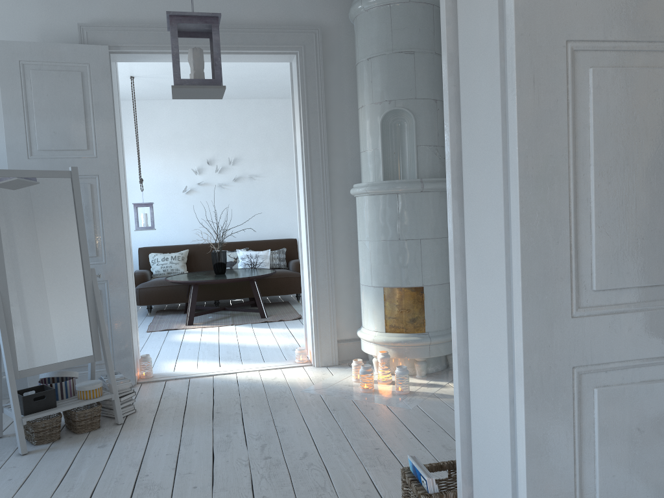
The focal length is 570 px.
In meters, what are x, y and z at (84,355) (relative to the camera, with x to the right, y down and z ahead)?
(-1.42, 0.55, 3.31)

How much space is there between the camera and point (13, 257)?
3.08 m

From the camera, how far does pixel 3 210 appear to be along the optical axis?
3.06 metres

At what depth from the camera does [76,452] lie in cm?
293

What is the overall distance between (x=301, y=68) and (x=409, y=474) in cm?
312

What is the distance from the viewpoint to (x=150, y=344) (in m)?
5.45

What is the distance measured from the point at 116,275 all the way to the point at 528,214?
332cm

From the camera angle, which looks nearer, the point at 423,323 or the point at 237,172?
the point at 423,323

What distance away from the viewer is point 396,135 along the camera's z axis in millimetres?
3941

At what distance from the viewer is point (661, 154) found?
1.30 m

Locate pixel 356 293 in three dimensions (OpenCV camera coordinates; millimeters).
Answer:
(187, 260, 4410)

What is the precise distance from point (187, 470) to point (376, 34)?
2898 mm

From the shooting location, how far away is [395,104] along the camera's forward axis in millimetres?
3813

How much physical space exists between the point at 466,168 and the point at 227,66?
5.35 m

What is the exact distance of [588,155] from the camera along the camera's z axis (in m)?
1.28

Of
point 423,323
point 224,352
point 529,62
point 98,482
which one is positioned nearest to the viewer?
point 529,62

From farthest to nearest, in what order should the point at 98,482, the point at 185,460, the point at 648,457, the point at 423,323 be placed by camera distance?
the point at 423,323 → the point at 185,460 → the point at 98,482 → the point at 648,457

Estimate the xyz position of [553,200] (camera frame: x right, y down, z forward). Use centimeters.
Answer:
(48, -13, 126)

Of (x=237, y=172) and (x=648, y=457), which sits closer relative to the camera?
(x=648, y=457)

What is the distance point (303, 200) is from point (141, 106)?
449 cm

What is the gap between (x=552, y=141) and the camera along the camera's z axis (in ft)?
4.09

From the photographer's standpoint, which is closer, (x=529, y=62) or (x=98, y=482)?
(x=529, y=62)

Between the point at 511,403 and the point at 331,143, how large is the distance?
10.5ft
